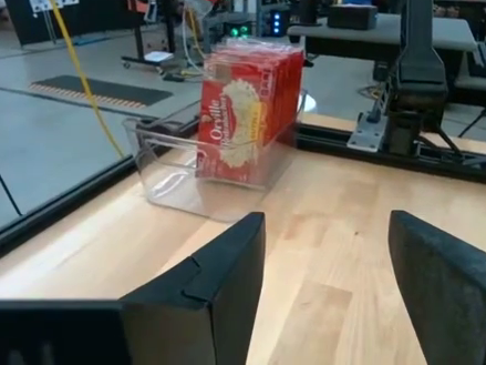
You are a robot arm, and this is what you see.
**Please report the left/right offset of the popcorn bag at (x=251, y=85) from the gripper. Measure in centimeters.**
To line the gripper up with the popcorn bag at (x=251, y=85), it needs to move 6.7 centimeters to the left.

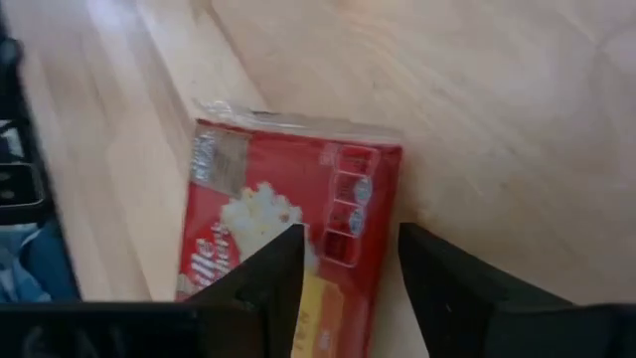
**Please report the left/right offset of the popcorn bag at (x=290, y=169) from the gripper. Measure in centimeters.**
To line the gripper up with the popcorn bag at (x=290, y=169), it needs to move 2.0 centimeters to the left.

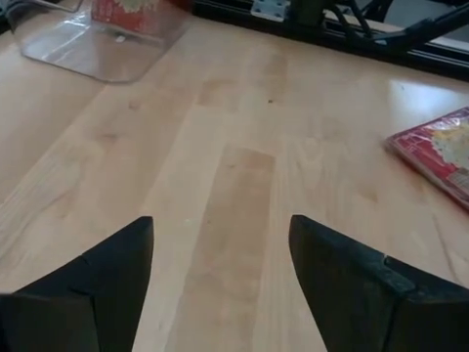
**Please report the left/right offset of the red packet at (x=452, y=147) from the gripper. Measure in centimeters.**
To line the gripper up with the red packet at (x=452, y=147), it needs to move 24.6 centimeters to the right.

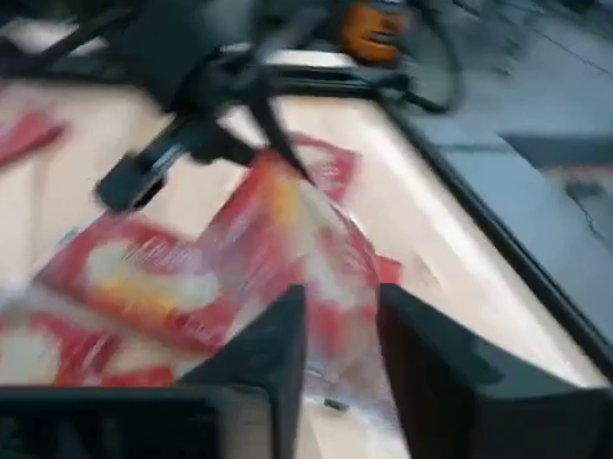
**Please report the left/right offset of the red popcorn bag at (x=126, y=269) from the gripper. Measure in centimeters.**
To line the gripper up with the red popcorn bag at (x=126, y=269), it needs to move 15.6 centimeters to the left.

